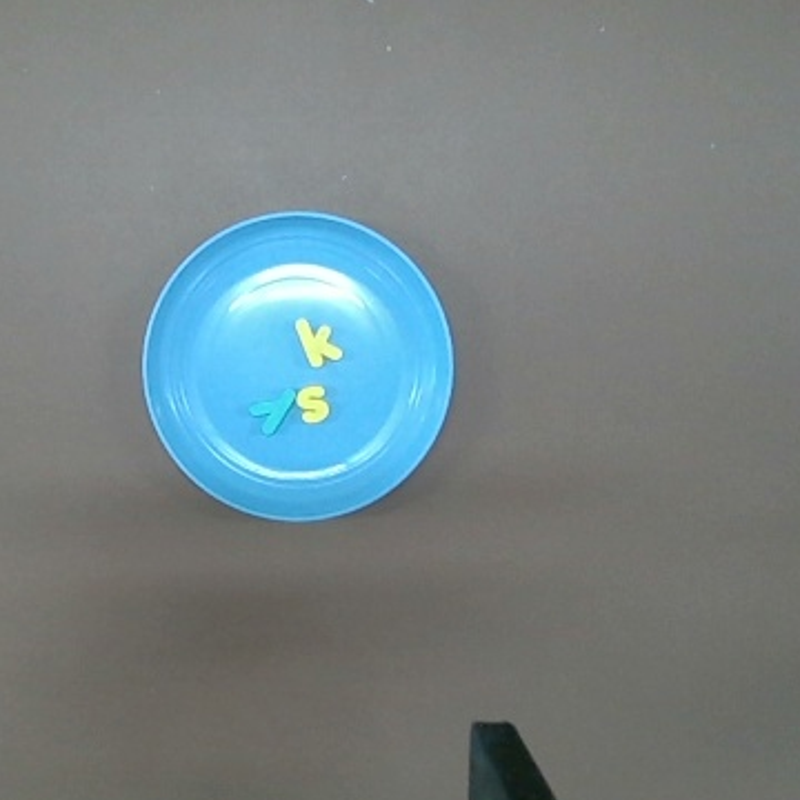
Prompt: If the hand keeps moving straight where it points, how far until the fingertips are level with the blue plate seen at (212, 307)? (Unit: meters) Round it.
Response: The blue plate seen at (212, 307): 0.41 m.

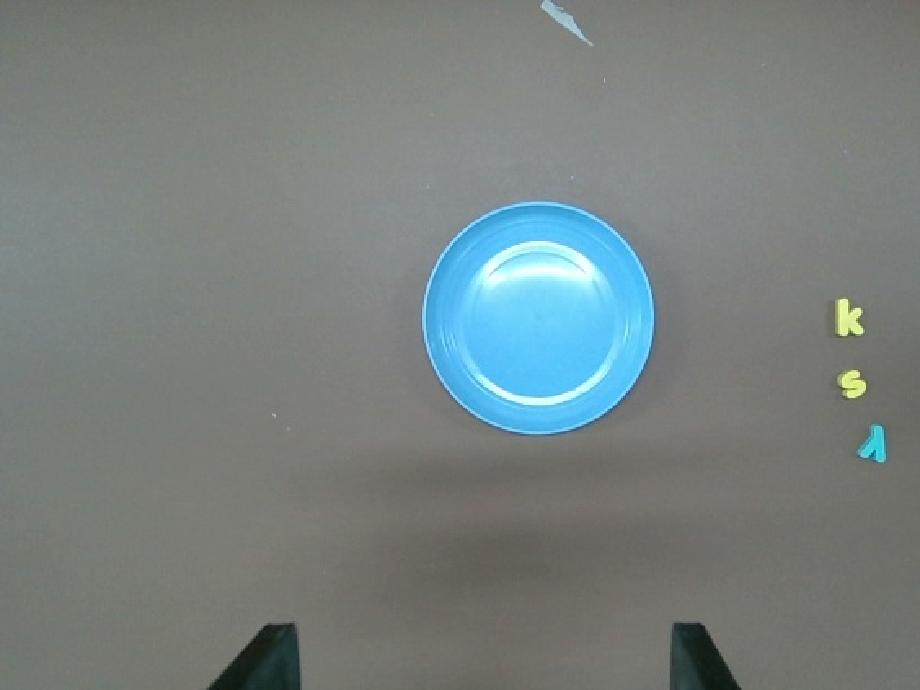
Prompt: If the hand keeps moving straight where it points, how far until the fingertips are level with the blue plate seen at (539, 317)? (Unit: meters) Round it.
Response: The blue plate seen at (539, 317): 0.40 m.

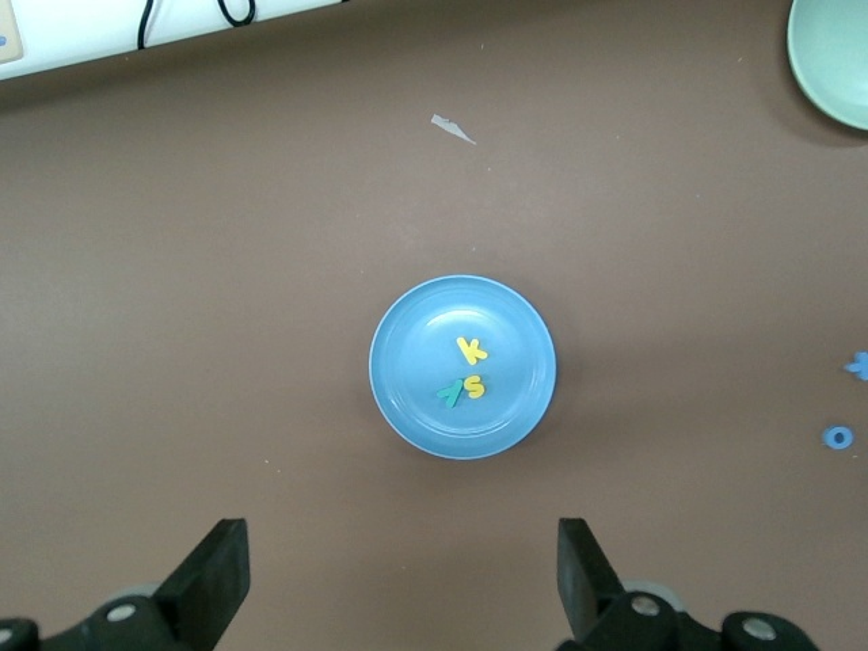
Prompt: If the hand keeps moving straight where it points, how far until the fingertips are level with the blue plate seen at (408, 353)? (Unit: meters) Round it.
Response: The blue plate seen at (408, 353): 0.41 m.

